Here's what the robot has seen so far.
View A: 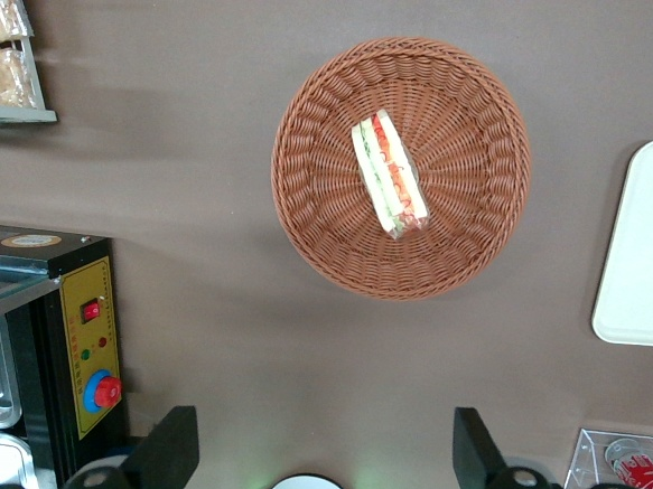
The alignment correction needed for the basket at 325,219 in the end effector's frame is 3 cm to the left and 6 cm up.
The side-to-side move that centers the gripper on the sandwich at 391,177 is 5 cm to the right.
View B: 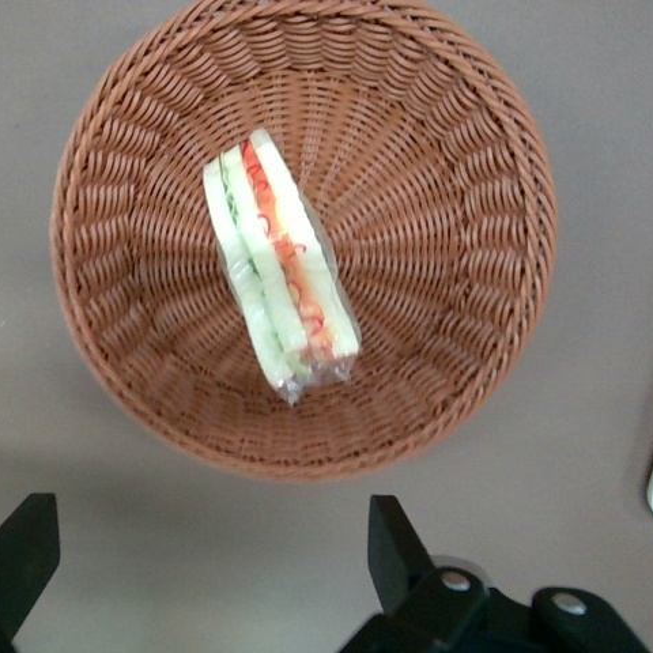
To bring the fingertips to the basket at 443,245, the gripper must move 13 cm to the right, 8 cm up and 19 cm forward.
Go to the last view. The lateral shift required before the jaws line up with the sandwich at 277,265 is 2 cm to the right.
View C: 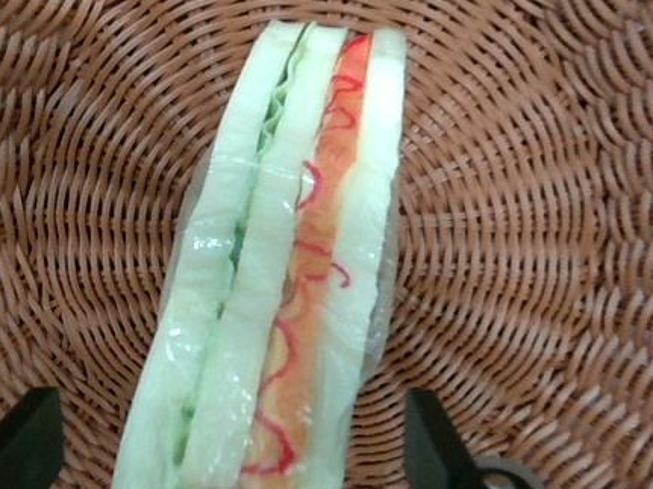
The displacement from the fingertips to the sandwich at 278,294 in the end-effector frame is 1 cm to the right, 4 cm up and 2 cm back.
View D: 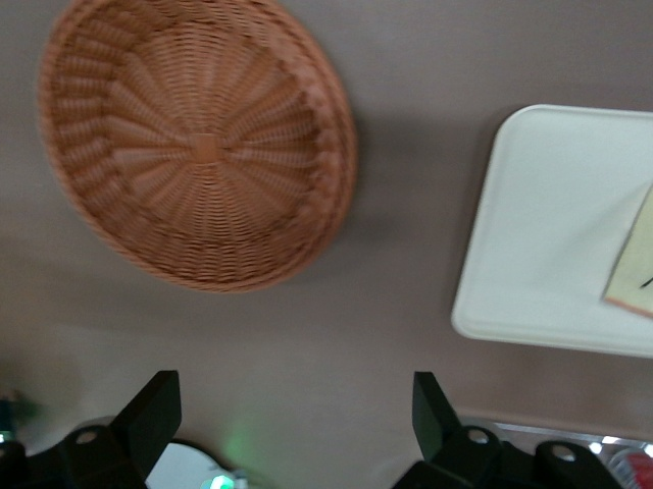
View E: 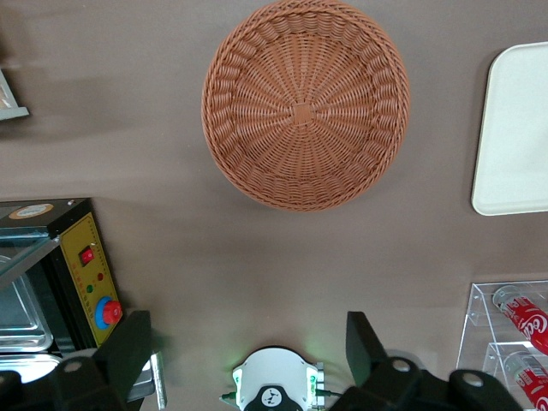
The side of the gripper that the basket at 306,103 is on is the right.
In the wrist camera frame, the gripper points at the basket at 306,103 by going up.
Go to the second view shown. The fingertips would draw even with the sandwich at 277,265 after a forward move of 12 cm.
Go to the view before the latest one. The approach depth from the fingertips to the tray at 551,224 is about 25 cm.
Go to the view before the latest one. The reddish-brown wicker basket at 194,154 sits 31 cm from the gripper's fingertips.
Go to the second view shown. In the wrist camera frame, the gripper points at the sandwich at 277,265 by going up.
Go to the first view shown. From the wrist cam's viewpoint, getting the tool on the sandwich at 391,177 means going up.
